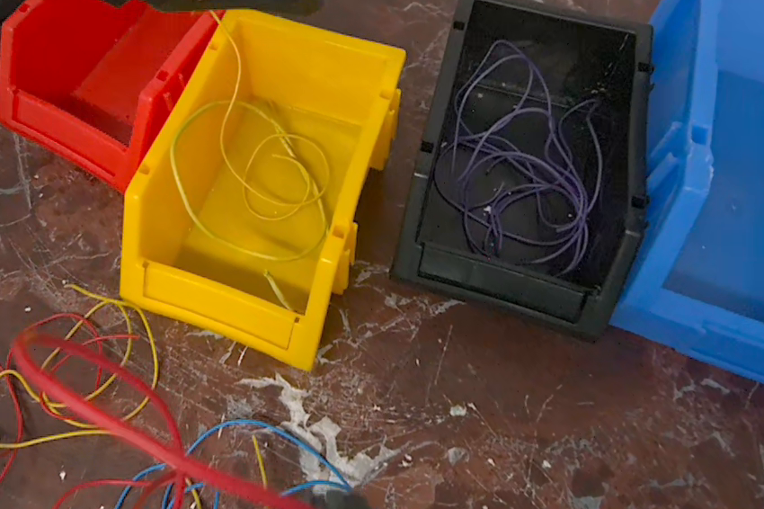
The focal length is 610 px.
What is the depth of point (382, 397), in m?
0.35
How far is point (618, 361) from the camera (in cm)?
35.9
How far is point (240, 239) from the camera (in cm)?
40.0
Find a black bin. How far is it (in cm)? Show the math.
Pixel: (588, 53)
Endpoints: (504, 307), (572, 11)
Apparent size = √((572 - 504)² + (307 - 11)²) = 304 px
Actual size ≈ 18.1 cm
Depth = focal length · actual size / apparent size = 610 · 18.1 / 304 = 36.3 cm
